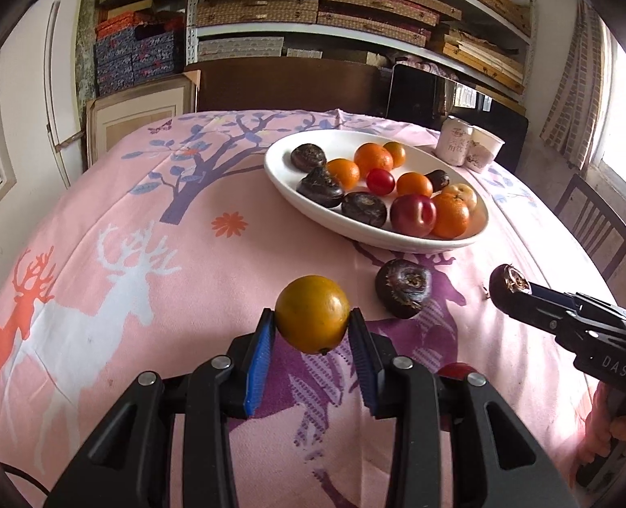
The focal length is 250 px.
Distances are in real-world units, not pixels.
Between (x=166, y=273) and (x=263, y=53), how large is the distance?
3.761 feet

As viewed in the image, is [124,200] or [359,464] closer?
[359,464]

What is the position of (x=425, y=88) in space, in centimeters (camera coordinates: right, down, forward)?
(51.6, -75.4, 87.2)

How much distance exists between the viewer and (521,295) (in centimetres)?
11.8

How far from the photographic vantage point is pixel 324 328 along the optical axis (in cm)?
10.4

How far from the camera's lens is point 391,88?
88.5 cm

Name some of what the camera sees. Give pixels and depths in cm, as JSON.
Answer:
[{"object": "yellow-orange citrus fruit", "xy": [312, 314], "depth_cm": 10.4}, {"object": "pink patterned cloth", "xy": [152, 190], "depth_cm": 23.9}]

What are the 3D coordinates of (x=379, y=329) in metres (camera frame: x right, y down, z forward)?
(0.043, 0.049, 0.155)

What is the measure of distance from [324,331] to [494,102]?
150.9cm

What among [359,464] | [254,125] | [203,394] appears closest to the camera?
[203,394]

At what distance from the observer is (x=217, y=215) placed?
0.711 feet

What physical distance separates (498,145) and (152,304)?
1.850 ft

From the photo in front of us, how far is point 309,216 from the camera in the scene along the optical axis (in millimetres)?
193

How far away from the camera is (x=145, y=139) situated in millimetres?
362

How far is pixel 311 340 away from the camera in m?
0.104

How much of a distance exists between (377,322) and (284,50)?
1228 mm

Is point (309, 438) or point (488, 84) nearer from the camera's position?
point (309, 438)

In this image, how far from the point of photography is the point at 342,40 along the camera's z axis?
2.857ft
